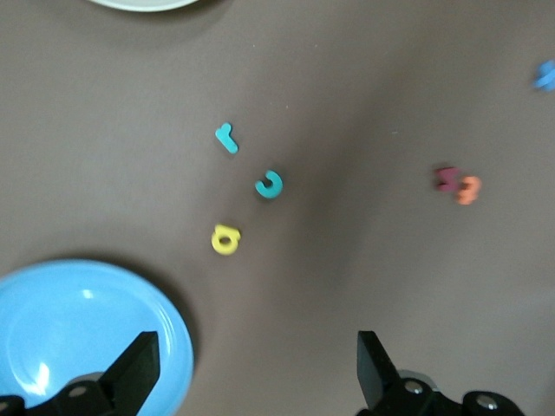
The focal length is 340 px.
Q: What distance separates the spot at pixel (402, 189) from the camera? (Unit: mm)
A: 351 millimetres
Q: Checking: how far is the spot at pixel (31, 179) from the spot at pixel (343, 241)? (Unit: mm)
A: 293 millimetres
Q: Does the spot at pixel (408, 301) appear deeper in the image than the spot at pixel (51, 282)? Return a boolean.
A: true
Q: depth of the spot at pixel (292, 111)
(Unit: mm)
A: 316 millimetres
Q: How far into the scene is the spot at pixel (343, 241), counting from the camera? (Unit: mm)
A: 350 millimetres
Q: Range to the spot at pixel (15, 68)? (Unit: mm)
A: 269 millimetres
